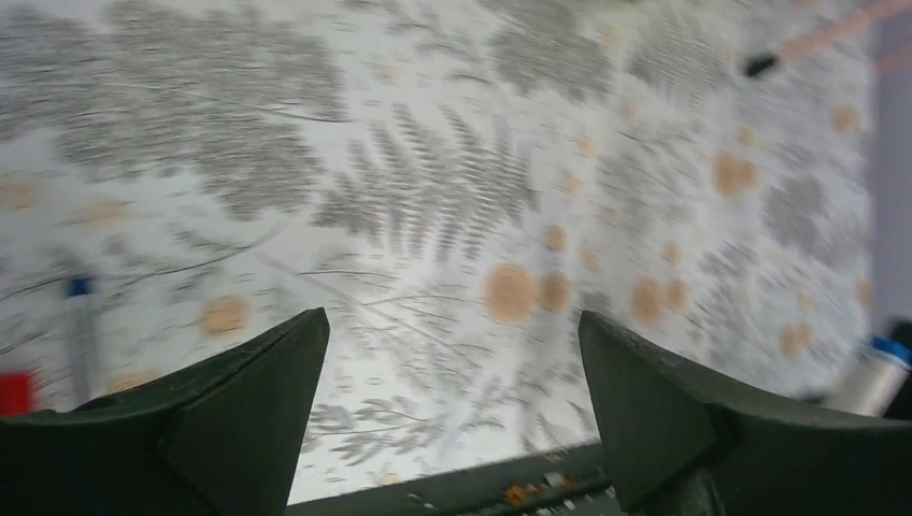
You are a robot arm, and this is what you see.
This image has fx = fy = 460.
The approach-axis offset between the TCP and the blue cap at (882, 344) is 38 mm.
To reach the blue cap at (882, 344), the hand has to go right.
